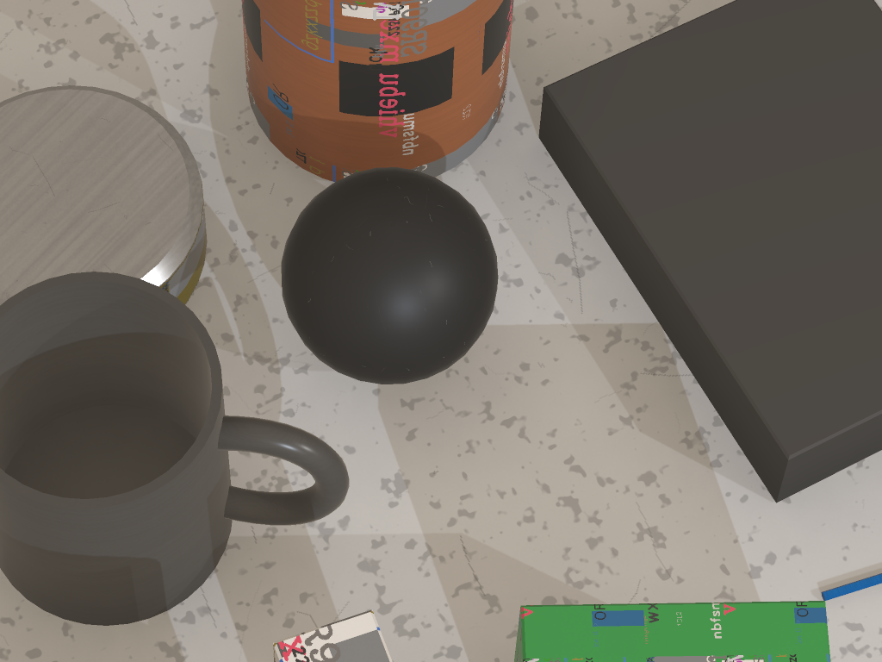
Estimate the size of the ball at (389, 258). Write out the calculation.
True size ≈ 6.6 cm
Endpoints: (389, 167), (389, 384)
Apparent size = 384 − 167 = 217 px
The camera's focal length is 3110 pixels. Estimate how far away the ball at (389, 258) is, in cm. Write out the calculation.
Depth = focal length × true size / apparent size = 3110 × 6.6 / 217 = 94.6 cm
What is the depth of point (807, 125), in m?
0.986
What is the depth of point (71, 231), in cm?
95.9
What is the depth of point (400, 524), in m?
0.953
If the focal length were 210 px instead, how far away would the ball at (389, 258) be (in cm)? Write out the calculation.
Depth = focal length × true size / apparent size = 210 × 6.6 / 217 = 6.4 cm
